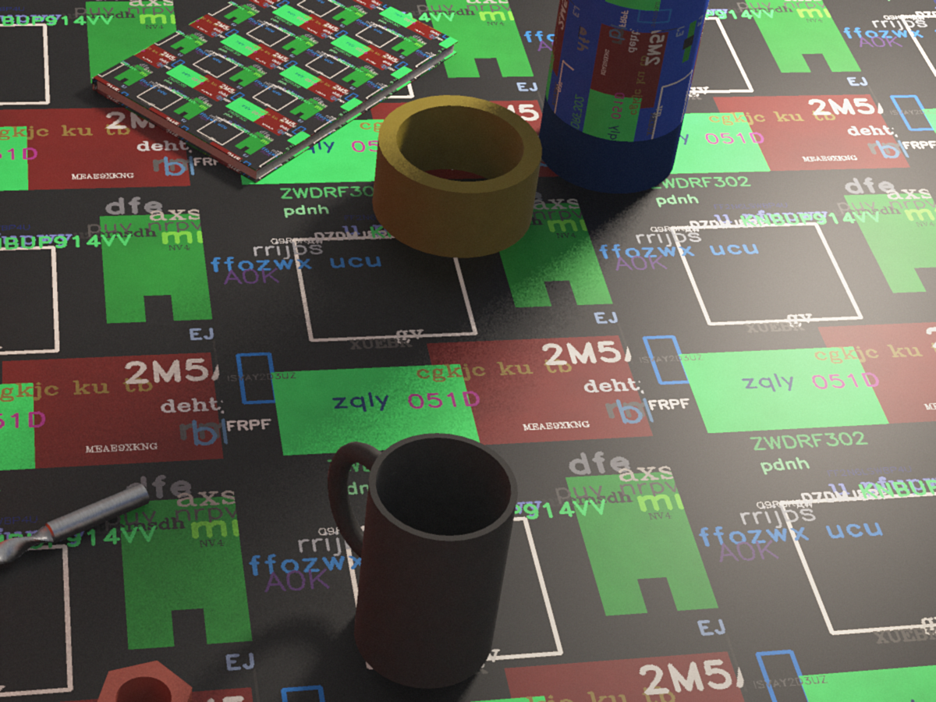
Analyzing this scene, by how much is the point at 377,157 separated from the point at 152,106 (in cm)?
16.1

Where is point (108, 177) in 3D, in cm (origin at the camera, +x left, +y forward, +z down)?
(21.6, 119.7, -10.4)

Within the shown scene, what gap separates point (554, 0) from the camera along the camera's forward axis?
1.398 meters

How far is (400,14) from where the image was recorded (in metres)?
1.346

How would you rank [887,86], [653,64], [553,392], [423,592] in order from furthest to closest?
[887,86] > [653,64] > [553,392] > [423,592]

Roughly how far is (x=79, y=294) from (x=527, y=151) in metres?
0.275

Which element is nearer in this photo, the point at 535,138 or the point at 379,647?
the point at 379,647

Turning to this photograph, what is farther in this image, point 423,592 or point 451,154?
point 451,154

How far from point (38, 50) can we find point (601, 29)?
377 millimetres

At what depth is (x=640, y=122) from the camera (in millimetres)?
1203

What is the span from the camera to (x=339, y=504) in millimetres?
956

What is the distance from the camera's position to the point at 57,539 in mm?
972

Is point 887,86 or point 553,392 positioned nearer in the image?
point 553,392

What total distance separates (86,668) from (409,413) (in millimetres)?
237

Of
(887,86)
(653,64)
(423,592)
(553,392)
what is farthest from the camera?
(887,86)

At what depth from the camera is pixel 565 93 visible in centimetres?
120.9

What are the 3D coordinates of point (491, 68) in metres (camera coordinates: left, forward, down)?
(-0.016, 1.327, -0.188)

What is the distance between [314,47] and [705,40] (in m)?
0.275

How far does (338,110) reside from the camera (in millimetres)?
1256

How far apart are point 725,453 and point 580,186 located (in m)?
0.238

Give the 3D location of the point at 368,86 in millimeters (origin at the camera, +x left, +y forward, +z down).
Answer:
(64, 1278, -169)

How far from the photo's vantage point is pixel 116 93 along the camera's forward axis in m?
1.252

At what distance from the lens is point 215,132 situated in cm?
122.5
